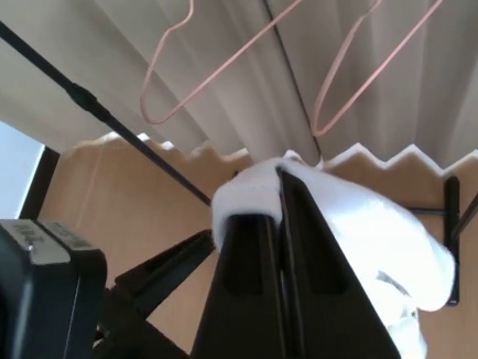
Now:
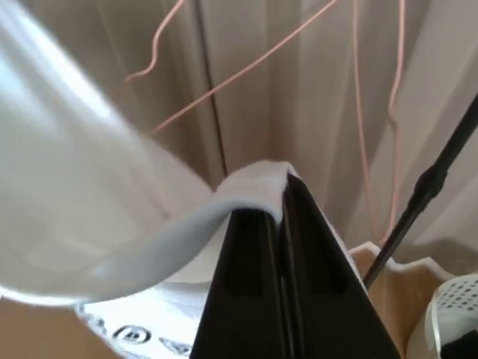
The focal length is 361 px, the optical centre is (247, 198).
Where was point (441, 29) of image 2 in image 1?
out of view
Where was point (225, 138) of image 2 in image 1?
[295, 69]
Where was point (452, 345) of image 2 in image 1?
out of view
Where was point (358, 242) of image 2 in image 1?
[463, 154]
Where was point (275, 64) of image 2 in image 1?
out of view
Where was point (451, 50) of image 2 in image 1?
out of view
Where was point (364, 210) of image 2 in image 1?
[467, 115]
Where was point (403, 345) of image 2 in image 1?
out of view
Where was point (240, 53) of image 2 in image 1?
out of view
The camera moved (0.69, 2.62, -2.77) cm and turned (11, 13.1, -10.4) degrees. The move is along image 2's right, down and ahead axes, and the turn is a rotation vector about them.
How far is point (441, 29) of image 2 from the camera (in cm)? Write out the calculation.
In image 1: out of view, so can't triangulate
Estimated depth: about 60.7 cm
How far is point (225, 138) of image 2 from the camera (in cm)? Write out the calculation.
In image 1: (295, 69)
Lens distortion: small
With the camera's turn undone = (295, 69) rotated by (-11, -13.1, 10.4) degrees = (227, 147)
Parallax in y = 147 - 138 = 9 px, too small to triangulate
Estimated depth: about 94.1 cm
